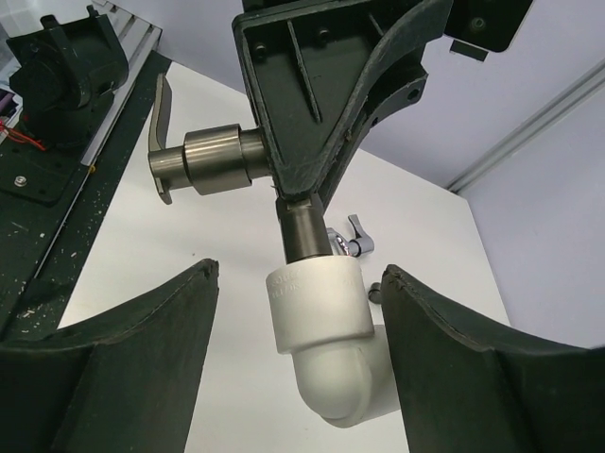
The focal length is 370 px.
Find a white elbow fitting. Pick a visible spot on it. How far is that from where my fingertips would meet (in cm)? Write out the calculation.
Where the fingertips would meet: pixel (296, 270), depth ≈ 14.9 cm
White elbow fitting: pixel (318, 299), depth ≈ 12.0 cm
Ahead = object depth − fingertip depth = 12.0 − 14.9 = -2.9 cm
Right of the fingertips ≈ 0.7 cm
Down from the fingertips ≈ 0.6 cm
Total distance = √(ahead² + right² + down²) = √((-2.9)² + 0.7² + 0.6²) = 3.0 cm
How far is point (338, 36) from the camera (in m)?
0.169
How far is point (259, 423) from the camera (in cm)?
36.8
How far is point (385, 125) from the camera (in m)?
0.788
